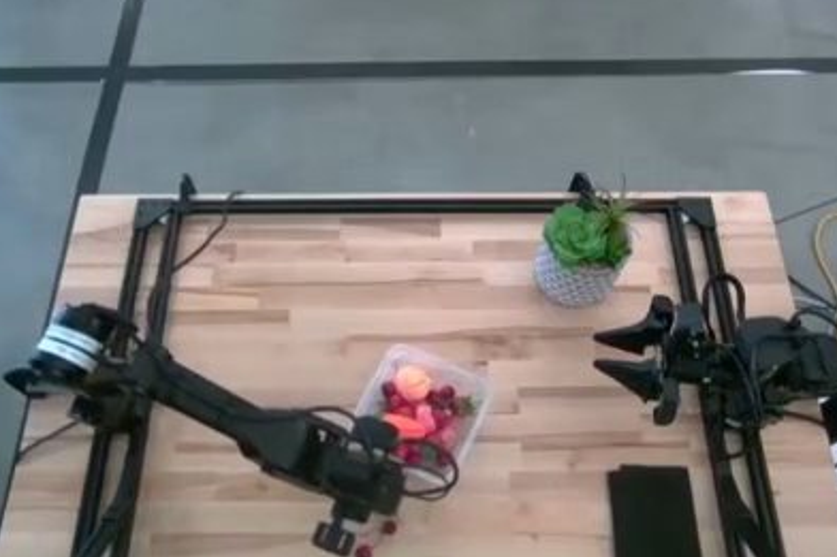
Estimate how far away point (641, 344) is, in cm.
89.5
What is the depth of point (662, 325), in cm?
87.9
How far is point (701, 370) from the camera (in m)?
0.830
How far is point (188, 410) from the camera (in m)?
0.698
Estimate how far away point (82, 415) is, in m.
0.910
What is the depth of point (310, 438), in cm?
77.9
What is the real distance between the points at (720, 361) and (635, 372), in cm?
10.0
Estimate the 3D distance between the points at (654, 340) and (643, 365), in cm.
7.3
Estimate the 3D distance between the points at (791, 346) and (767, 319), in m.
0.038
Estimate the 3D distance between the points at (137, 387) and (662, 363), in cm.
61.3
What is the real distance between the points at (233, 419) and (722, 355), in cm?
58.2
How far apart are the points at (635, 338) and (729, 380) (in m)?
0.122
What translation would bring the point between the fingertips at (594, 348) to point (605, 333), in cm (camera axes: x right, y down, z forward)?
1.7, -1.9, 1.0
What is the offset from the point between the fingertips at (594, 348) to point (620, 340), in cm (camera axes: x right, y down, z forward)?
3.8, -1.0, 1.4
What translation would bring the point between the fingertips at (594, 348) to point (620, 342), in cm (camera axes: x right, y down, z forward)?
3.8, -0.7, 1.7
